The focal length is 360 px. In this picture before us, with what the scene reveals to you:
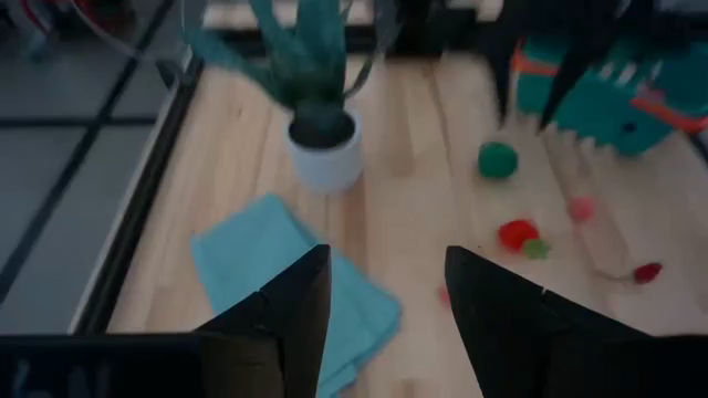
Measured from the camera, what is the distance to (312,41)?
367mm

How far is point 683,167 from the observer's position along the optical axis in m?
0.468

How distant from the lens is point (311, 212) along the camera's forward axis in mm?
447

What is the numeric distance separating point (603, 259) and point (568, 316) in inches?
16.32

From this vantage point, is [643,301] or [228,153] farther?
[228,153]

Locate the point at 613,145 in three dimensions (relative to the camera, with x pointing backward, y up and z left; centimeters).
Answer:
(-47.8, 7.7, -34.6)

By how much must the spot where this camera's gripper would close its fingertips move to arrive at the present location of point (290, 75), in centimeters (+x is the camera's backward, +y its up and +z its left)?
(-19.0, 12.5, 6.6)

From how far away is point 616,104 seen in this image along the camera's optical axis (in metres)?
0.420

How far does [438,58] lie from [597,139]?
0.282 metres

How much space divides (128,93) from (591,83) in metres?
2.218

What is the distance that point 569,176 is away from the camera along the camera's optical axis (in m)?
0.465

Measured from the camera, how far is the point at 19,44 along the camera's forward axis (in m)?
2.280

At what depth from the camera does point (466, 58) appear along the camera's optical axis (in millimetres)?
616

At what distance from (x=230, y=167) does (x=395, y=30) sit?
14.00 inches

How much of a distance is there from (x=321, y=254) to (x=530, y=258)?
14.58 inches

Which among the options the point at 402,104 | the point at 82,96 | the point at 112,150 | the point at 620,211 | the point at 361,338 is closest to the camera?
the point at 361,338

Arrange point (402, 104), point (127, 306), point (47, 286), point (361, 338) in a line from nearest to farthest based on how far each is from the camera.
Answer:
1. point (361, 338)
2. point (127, 306)
3. point (402, 104)
4. point (47, 286)

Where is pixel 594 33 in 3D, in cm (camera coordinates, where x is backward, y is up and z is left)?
(-26.9, 12.8, -18.1)

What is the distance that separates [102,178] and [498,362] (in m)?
1.941

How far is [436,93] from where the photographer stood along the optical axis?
566 millimetres

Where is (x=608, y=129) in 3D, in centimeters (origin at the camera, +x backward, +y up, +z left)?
(-45.9, 9.4, -32.6)

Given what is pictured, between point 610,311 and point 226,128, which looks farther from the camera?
point 226,128

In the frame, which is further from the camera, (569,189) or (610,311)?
(569,189)

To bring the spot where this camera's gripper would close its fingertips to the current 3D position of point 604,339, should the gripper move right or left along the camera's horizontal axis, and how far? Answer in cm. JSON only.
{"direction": "right", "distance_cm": 2.8}

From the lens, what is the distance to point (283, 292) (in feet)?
0.241

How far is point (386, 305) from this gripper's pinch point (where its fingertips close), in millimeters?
276

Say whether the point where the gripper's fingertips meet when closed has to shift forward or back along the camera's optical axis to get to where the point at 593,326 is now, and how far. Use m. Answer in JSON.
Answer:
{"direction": "back", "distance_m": 0.050}
